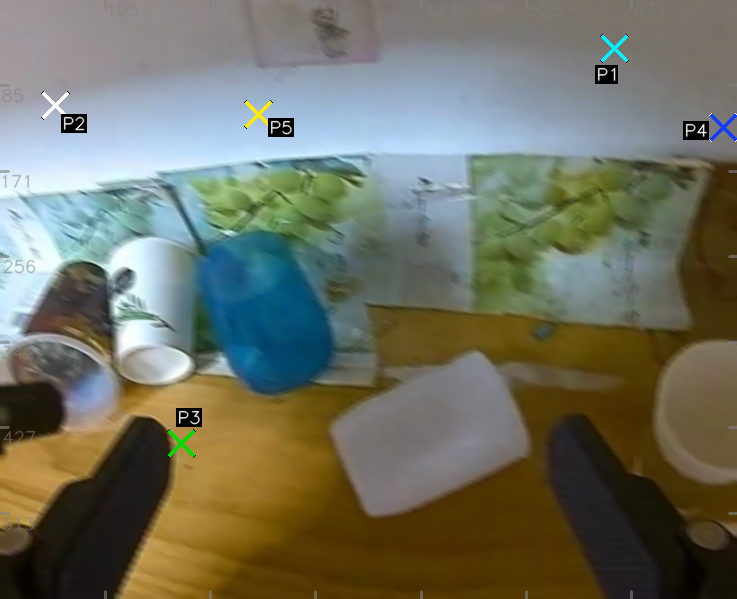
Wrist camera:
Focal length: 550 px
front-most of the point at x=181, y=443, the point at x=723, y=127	The point at x=723, y=127.
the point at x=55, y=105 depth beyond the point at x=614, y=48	3.0 inches.
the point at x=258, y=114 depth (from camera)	12.7 inches.
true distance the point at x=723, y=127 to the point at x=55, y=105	17.4 inches.
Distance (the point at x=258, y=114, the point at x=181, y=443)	8.4 inches.
